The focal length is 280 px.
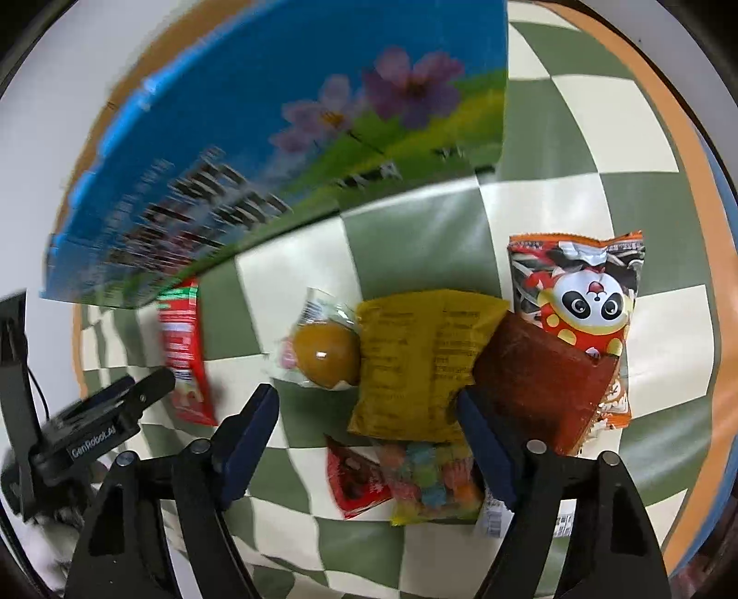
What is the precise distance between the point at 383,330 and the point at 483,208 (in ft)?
0.283

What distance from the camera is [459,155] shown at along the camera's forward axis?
12.3 cm

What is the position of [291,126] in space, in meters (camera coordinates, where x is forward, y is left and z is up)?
(0.086, 0.028, 0.066)

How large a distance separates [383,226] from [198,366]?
187mm

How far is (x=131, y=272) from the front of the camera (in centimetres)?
15.5

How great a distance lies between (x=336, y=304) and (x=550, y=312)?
12.1 cm

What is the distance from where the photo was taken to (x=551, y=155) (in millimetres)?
123

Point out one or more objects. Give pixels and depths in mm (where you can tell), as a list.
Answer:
- panda packet [585, 295]: 114 mm
- clear-wrapped brown egg [327, 350]
- dark red-brown packet [539, 387]: 122 mm
- small red wrapper [355, 479]: 164 mm
- yellow packet [414, 364]: 135 mm

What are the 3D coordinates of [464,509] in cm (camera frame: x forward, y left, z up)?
(15.0, -6.4, -13.5)

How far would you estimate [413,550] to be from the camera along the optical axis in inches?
6.67

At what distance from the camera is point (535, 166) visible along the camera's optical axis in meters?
0.128

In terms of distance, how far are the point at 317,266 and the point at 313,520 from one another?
21.2cm

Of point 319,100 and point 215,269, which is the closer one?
point 319,100

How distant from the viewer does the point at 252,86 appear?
61mm

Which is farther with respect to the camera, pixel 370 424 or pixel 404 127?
pixel 370 424

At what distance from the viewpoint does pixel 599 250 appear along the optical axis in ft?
0.360

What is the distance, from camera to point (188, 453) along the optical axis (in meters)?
0.066
